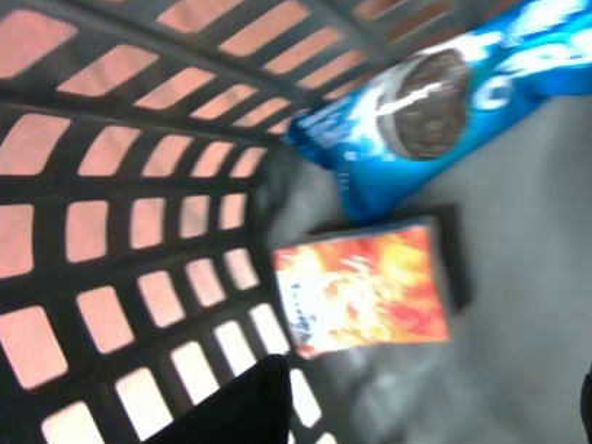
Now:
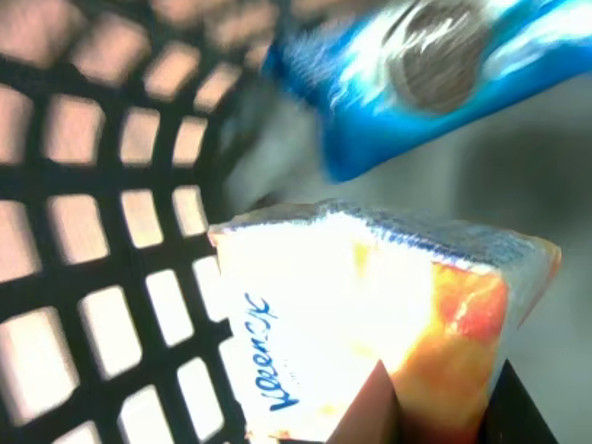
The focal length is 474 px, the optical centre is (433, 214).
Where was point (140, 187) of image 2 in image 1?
[200, 257]
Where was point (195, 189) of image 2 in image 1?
[243, 251]
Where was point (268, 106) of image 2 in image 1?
[292, 170]
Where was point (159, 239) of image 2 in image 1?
[220, 296]
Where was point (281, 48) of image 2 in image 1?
[298, 123]
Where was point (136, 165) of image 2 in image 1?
[194, 239]
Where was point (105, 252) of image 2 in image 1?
[181, 315]
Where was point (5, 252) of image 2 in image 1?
[108, 329]
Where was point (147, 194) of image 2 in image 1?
[206, 262]
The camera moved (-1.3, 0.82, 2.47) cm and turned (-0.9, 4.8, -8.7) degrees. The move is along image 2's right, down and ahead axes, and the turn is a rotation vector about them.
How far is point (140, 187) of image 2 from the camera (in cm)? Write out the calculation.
In image 1: (200, 257)
Lens distortion: small
Corrected for the turn = (200, 257) rotated by (0.9, -4.8, 8.7) degrees = (145, 211)
Shift in y = 211 - 187 = 24 px
Pixels from centre = 211 - 214 = -3 px
Depth = (focal length * move down - pixels from centre * move ahead) / shift = (474 * 0.82 - (-3) * 2.47) / 24 = (388.68 - (-7.41)) / 24 = 396.09 / 24 = 16.5 cm
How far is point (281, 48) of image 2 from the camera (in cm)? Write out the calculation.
In image 1: (298, 123)
Lens distortion: small
Corrected for the turn = (298, 123) rotated by (0.9, -4.8, 8.7) degrees = (270, 90)
Shift in y = 90 - 48 = 42 px
Pixels from centre = 90 - 214 = -124 px
Depth = (focal length * move down - pixels from centre * move ahead) / shift = (474 * 0.82 - (-124) * 2.47) / 42 = (388.68 - (-306.28)) / 42 = 694.96 / 42 = 16.5 cm
